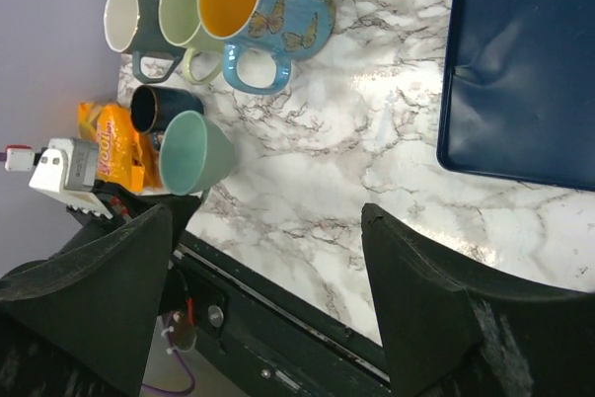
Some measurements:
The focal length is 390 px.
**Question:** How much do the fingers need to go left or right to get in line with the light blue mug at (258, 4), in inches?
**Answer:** left 0.5

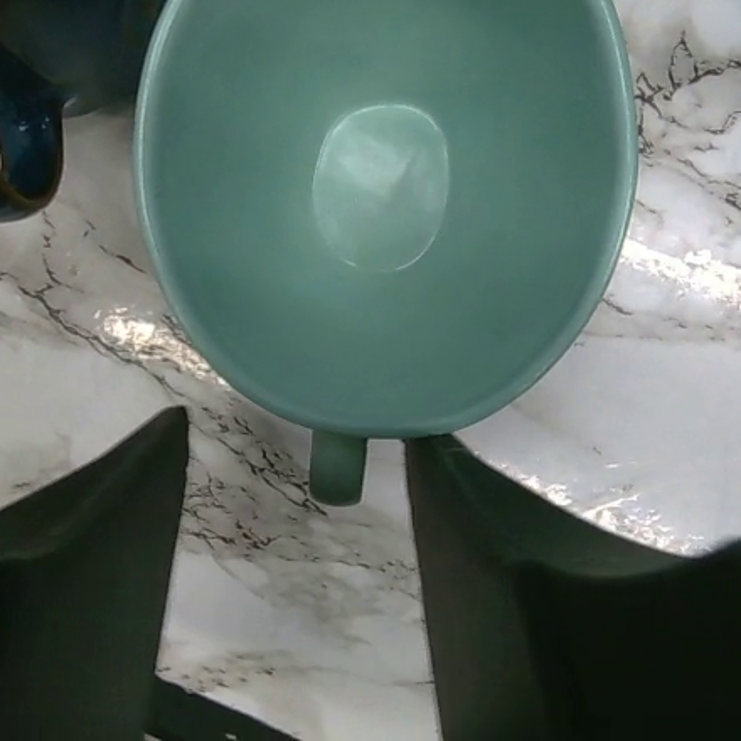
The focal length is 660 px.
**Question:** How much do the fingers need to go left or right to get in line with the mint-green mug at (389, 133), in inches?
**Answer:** right 0.9

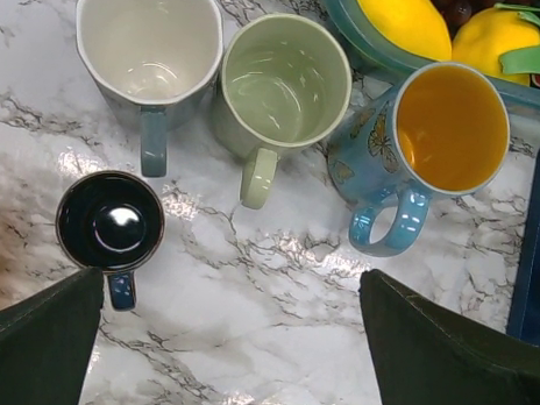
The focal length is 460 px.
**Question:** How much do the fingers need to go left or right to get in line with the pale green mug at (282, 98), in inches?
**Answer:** right 1.3

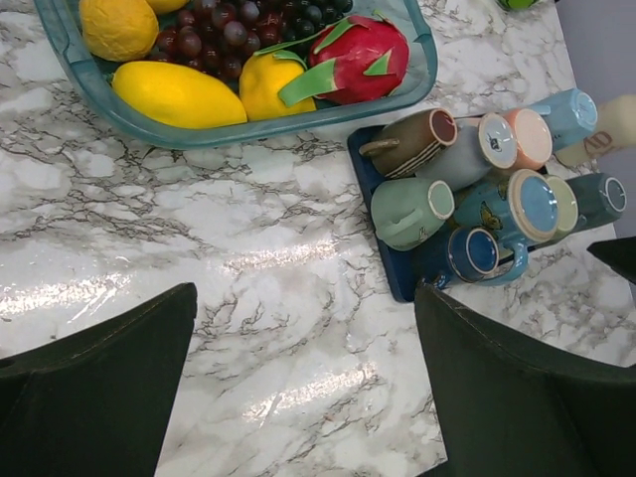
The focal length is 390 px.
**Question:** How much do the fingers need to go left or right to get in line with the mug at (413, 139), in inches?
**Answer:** right 4.1

